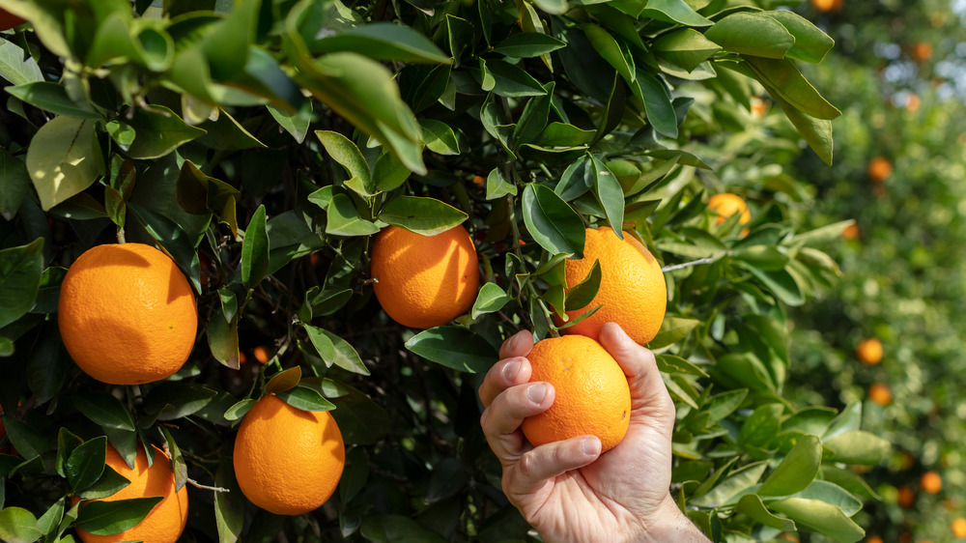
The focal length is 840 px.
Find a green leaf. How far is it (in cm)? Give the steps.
Position in the image: (383, 43)
Edge pixels: (313, 42), (452, 59)
Apparent size = √((452 − 313)² + (59 − 42)²) = 140 px
True size ≈ 8.0 cm
Distance = focal length × true size ÷ apparent size = 840 × 8.0 ÷ 140 = 48.0 cm
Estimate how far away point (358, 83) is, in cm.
45.4
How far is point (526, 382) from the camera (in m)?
0.703
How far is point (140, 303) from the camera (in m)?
0.635
